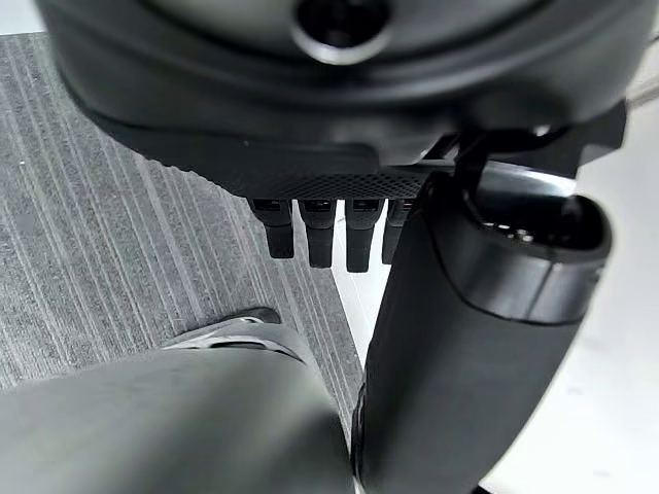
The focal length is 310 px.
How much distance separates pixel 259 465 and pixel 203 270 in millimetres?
540

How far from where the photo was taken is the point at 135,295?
20.93 inches

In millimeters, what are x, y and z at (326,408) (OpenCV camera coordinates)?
(-8, 64, 137)

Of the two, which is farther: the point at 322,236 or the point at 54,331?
the point at 54,331

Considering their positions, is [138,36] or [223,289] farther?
[223,289]

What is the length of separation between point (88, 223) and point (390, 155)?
60.9 centimetres

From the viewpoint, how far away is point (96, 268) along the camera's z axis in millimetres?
508

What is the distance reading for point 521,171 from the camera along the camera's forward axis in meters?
0.054

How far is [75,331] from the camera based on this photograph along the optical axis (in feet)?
1.639

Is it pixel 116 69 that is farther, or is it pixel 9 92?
pixel 9 92

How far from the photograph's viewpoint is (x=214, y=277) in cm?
57.9

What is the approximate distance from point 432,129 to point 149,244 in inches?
23.40

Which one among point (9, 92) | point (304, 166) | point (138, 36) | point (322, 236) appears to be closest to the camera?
point (138, 36)

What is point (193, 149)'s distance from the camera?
6.1cm

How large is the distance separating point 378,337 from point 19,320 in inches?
25.01

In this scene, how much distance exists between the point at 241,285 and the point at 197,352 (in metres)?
0.525

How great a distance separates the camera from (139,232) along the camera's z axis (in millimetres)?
530

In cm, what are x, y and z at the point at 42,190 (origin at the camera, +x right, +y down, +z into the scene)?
(-46.2, -10.8, 47.8)

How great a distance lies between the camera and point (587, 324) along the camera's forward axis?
239 mm

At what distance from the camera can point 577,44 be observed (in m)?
0.042

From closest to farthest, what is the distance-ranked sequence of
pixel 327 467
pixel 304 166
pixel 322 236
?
1. pixel 304 166
2. pixel 327 467
3. pixel 322 236

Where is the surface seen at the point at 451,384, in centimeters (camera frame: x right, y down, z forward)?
(2.5, 2.8, 7.2)

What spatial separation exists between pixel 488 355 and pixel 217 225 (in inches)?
22.92
